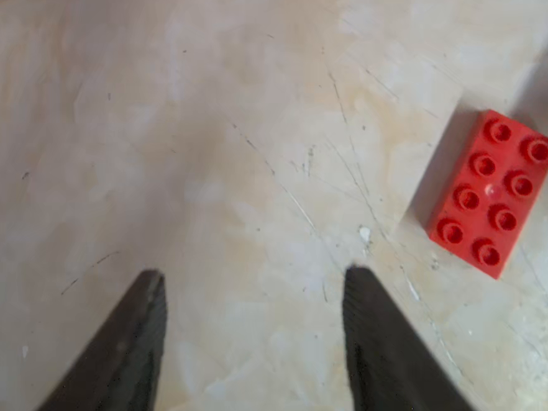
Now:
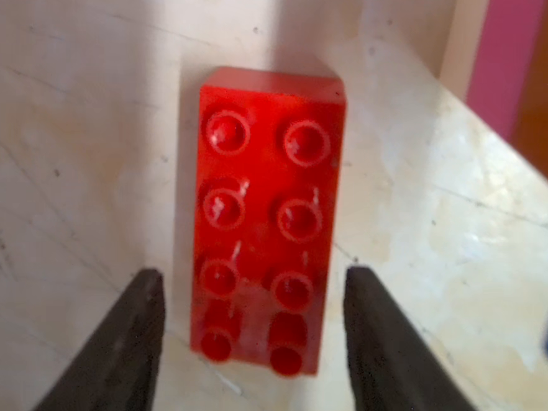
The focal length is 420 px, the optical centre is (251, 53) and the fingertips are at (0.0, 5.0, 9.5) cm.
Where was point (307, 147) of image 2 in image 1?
[539, 153]
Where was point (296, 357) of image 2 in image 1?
[494, 259]
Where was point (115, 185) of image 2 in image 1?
[394, 147]
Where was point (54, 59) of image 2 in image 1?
[390, 72]
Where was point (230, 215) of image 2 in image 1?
[487, 170]
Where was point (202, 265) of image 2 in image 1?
[460, 190]
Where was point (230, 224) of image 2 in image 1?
[486, 175]
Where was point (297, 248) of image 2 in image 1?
[517, 200]
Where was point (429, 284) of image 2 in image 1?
out of view
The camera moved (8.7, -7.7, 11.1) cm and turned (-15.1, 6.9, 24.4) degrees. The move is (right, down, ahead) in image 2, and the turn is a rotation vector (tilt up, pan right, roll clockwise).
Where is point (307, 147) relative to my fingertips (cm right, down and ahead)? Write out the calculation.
In image 1: (539, 153)
Lens distortion: small
Without the rotation = (539, 153) rotated by (15.1, -6.9, -24.4) degrees = (465, -68)
Parallax in y = -68 - 147 = -215 px
Pixels from centre = -68 - 53 = -121 px
Depth = (focal length * move down - pixels from centre * move ahead) / parallax = (420 * (-7.7) - (-121) * 11.1) / (-215) = (-3234 - (-1343.1)) / (-215) = -1890.9 / (-215) = 8.8 cm
Right of the camera ~ 1.2 cm
Down from the camera ~ 1.8 cm
Offset = (right, down, depth) - fingertips = (1.2, 1.8, 8.8) - (0.0, 5.0, 9.5) = (1.2, -3.2, -0.7) cm
Between the fingers? no
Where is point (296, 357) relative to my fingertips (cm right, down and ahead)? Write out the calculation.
In image 1: (494, 259)
Lens distortion: small
Without the rotation = (494, 259) rotated by (15.1, -6.9, -24.4) degrees = (454, 38)
Parallax in y = 38 - 357 = -319 px
Pixels from centre = 38 - 53 = -15 px
Depth = (focal length * move down - pixels from centre * move ahead) / parallax = (420 * (-7.7) - (-15) * 11.1) / (-319) = (-3234 - (-166.5)) / (-319) = -3067.5 / (-319) = 9.6 cm
Right of the camera ~ 1.0 cm
Down from the camera ~ 6.5 cm
Offset = (right, down, depth) - fingertips = (1.0, 6.5, 9.6) - (0.0, 5.0, 9.5) = (1.0, 1.5, 0.1) cm
Between the fingers? maybe
